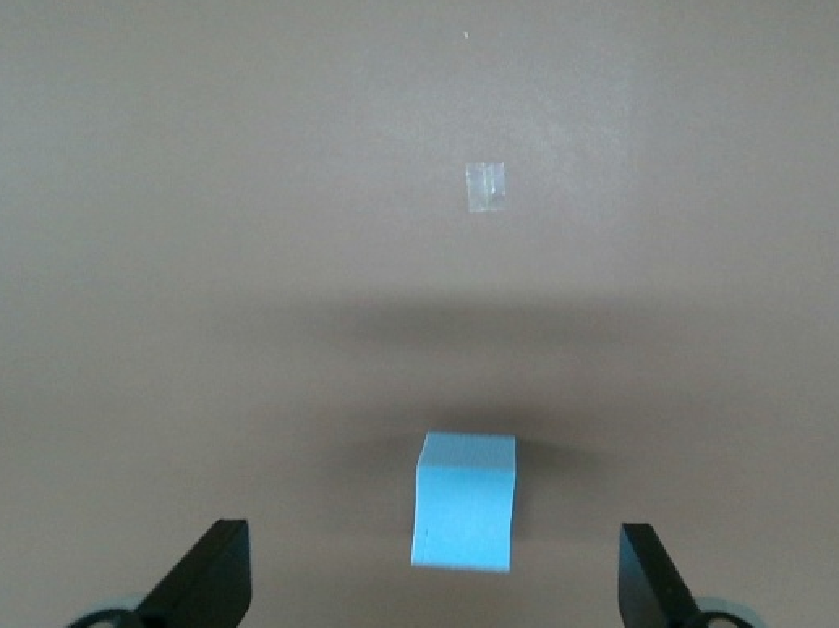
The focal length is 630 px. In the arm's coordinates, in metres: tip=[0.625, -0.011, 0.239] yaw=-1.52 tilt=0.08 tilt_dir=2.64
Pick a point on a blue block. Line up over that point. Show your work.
Blue block: at (465, 470)
Where the gripper would land: (476, 336)
Error right in the image ~ -0.004 m
Error up in the image ~ -0.065 m
Image right, in the arm's axes = (cos(yaw), sin(yaw)) = (cos(-1.52), sin(-1.52)) = (0.051, -0.999)
Image up, in the arm's axes = (-sin(yaw), cos(yaw)) = (0.999, 0.051)
Move = error right * image right + error up * image up = -0.004 * (0.051, -0.999) + (-0.065) * (0.999, 0.051) = (-0.065, 0.001) m
Goal = tip + move = (0.625, -0.011) + (-0.065, 0.001) = (0.560, -0.010) m
Length of the move = sqrt((-0.065)**2 + 0.001**2) = 0.065 m
Lined up to begin with (within 0.02 m)? 0.065 >= 0.02, so no
